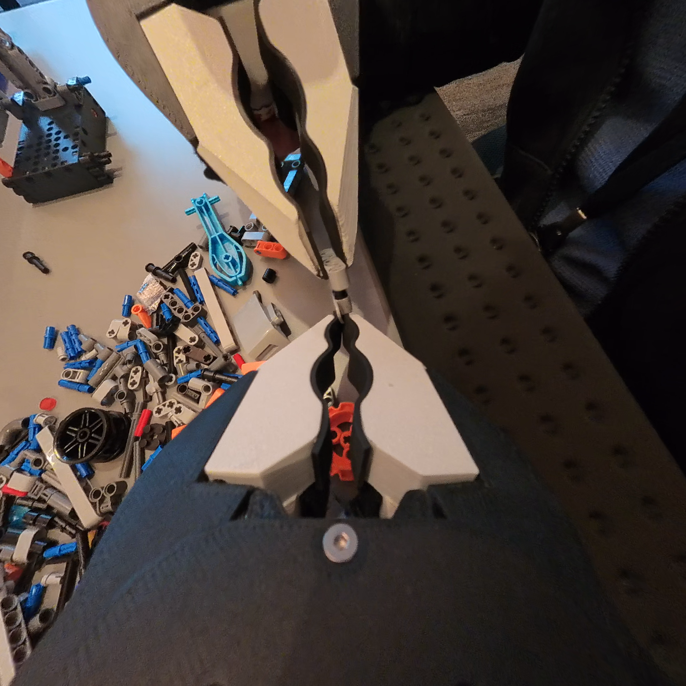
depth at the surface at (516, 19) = 8.1 inches
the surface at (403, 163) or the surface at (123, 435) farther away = the surface at (403, 163)
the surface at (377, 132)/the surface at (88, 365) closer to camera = the surface at (88, 365)
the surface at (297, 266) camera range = 8.3 inches
